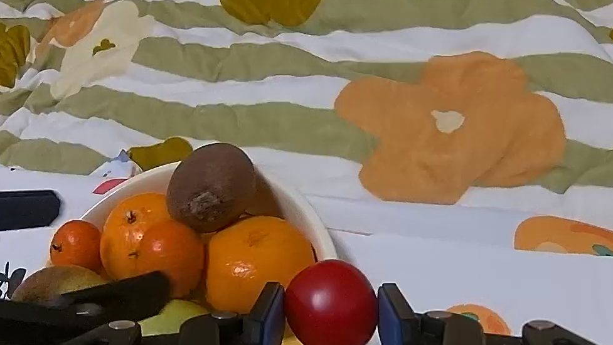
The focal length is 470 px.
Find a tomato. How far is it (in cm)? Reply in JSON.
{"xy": [331, 307], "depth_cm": 13.0}
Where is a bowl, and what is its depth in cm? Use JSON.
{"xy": [314, 231], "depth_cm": 23.3}
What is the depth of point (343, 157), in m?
0.546
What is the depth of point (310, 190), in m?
0.533
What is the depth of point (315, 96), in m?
0.612
